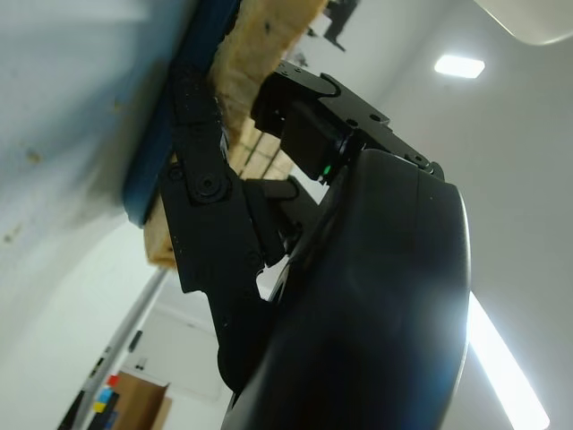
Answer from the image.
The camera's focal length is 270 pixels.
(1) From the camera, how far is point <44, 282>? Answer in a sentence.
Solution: It's roughly 0.103 m from the lens.
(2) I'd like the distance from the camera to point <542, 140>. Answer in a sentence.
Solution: It's about 1.946 m away.
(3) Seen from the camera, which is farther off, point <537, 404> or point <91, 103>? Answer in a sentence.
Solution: Point <537, 404> is the more distant one.
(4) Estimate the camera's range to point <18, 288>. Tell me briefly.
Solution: Depth: 0.086 m.
